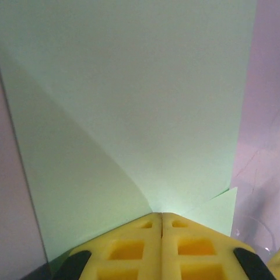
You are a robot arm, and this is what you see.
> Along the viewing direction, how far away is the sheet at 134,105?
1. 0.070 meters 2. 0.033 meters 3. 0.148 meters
1. 0.070 meters
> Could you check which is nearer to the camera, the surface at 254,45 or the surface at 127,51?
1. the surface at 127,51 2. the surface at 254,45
1. the surface at 127,51
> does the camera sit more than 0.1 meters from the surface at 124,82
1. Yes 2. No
2. No
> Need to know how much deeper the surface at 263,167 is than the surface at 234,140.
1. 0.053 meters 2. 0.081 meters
1. 0.053 meters
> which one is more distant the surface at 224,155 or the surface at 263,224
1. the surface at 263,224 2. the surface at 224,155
1. the surface at 263,224
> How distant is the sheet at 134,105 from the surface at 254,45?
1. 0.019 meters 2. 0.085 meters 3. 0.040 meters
2. 0.085 meters
